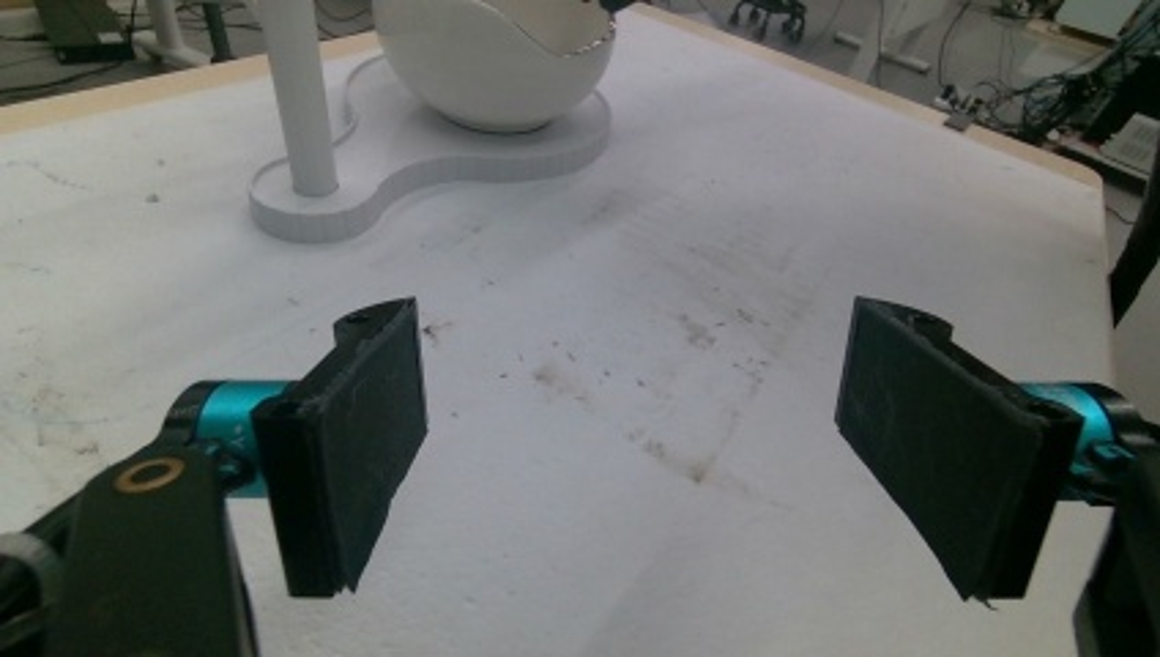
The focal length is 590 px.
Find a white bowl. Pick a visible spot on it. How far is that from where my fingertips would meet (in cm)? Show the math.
Where the fingertips would meet: at (634, 362), depth ~ 11.2 cm
White bowl: at (502, 61), depth ~ 29.6 cm
Ahead = object depth - fingertip depth = 29.6 - 11.2 = 18.4 cm
Right of the fingertips ~ -4.8 cm
Down from the fingertips ~ -13.9 cm
Straight-line distance = sqrt(ahead**2 + right**2 + down**2) = sqrt(18.4**2 + (-4.8)**2 + (-13.9)**2) = 23.6 cm
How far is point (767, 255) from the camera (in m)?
0.327
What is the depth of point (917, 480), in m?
0.087
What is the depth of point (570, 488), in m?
0.196
